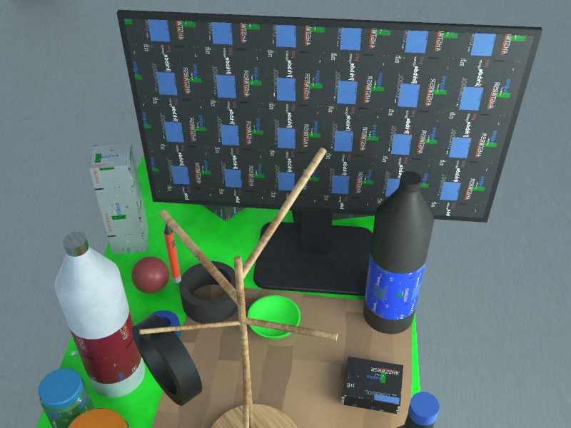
- measured depth of the monitor at x=334, y=94: 39.0 in
- measured depth of the box at x=372, y=385: 40.1 in
- measured depth of the bottle at x=397, y=257: 39.0 in
- measured depth of pixel x=139, y=339: 29.7 in
- measured depth of pixel x=345, y=215: 52.0 in
- measured depth of the bowl at x=274, y=313: 45.3 in
